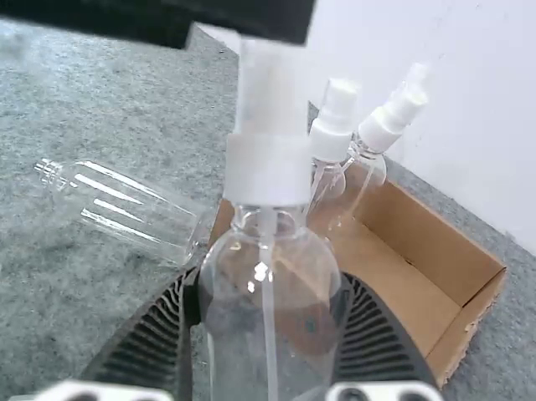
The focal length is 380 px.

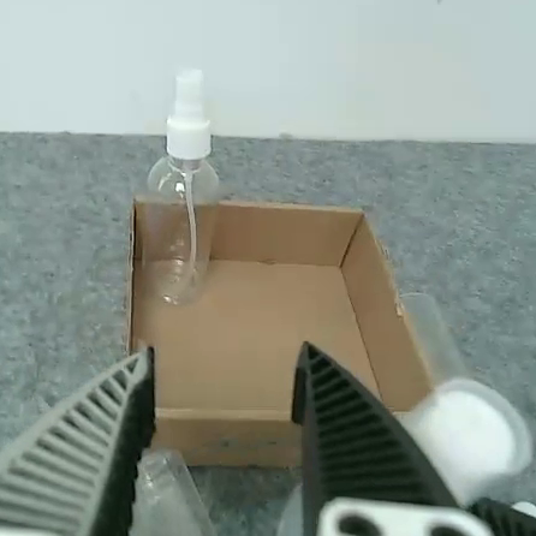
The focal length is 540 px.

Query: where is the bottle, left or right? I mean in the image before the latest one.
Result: left
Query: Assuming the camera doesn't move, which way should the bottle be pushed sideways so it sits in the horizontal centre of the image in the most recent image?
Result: right
